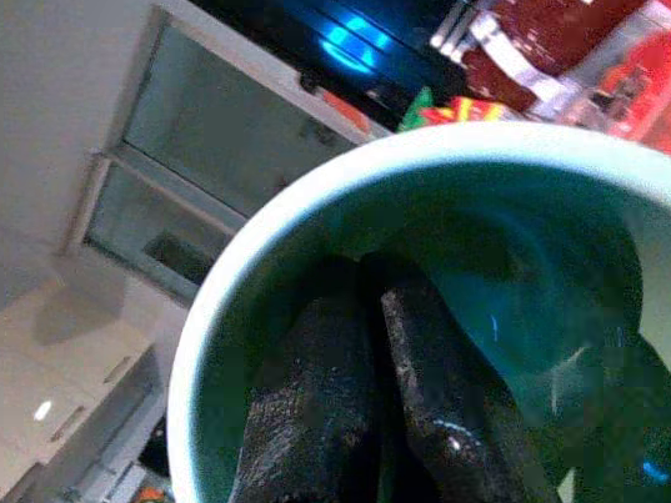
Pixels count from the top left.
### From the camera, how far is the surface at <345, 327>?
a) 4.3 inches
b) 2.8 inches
b

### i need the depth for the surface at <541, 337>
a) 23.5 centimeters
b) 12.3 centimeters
b

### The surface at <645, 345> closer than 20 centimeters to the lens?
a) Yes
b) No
a

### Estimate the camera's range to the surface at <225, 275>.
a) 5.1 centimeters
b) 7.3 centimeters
b

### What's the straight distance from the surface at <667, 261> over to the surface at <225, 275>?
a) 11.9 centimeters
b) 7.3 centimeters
b

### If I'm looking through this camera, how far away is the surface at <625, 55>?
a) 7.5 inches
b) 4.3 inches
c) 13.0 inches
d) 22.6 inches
c

